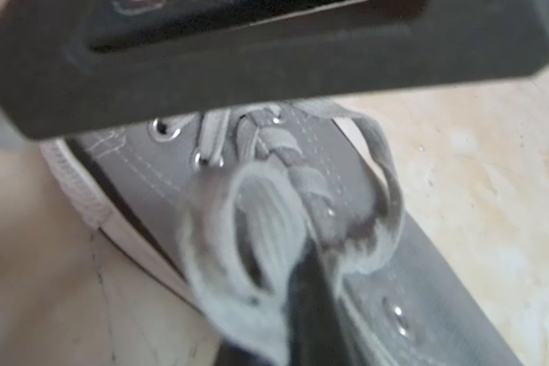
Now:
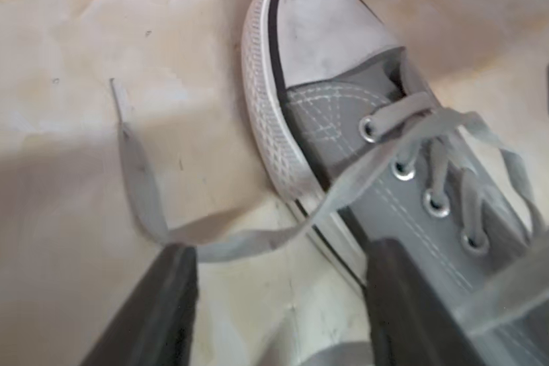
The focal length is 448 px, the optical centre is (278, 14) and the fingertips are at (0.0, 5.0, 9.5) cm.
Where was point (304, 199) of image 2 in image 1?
[106, 227]
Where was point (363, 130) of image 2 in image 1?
[155, 130]
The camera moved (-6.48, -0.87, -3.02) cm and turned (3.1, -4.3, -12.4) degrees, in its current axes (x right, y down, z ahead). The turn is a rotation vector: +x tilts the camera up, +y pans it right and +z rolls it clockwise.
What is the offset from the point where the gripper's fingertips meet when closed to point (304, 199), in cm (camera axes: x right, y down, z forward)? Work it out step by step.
In image 1: (106, 227)
Lens distortion: small
With the camera's turn undone = (106, 227) rotated by (-3.1, 4.3, 12.4) degrees = (96, 212)
Disparity in x = 96 - 304 = -208 px
Pixels from centre = 96 - 278 = -182 px
Depth = (focal length × move right - pixels from centre × move ahead) / disparity = (448 × (-6.48) - (-182) × (-3.02)) / (-208) = (-2903.04 - 549.64) / (-208) = -3452.68 / (-208) = 16.6 cm
Right of the camera ≈ 1.0 cm
Down from the camera ≈ 6.4 cm
From the fingertips = (right, down, depth) - fingertips = (1.0, 6.4, 16.6) - (0.0, 5.0, 9.5) = (1.0, 1.4, 7.1) cm
Between the fingers? no
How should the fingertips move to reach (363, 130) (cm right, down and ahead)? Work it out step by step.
In image 1: (155, 130)
Lens distortion: small
With the camera's turn undone = (155, 130) rotated by (-3.1, 4.3, 12.4) degrees = (164, 128)
Disparity in x = 164 - 363 = -199 px
Pixels from centre = 164 - 278 = -114 px
Depth = (focal length × move right - pixels from centre × move ahead) / disparity = (448 × (-6.48) - (-114) × (-3.02)) / (-199) = (-2903.04 - 344.28) / (-199) = -3247.32 / (-199) = 16.3 cm
Right of the camera ≈ 3.1 cm
Down from the camera ≈ 3.9 cm
From the fingertips = (right, down, depth) - fingertips = (3.1, 3.9, 16.3) - (0.0, 5.0, 9.5) = (3.1, -1.1, 6.8) cm
Between the fingers? no
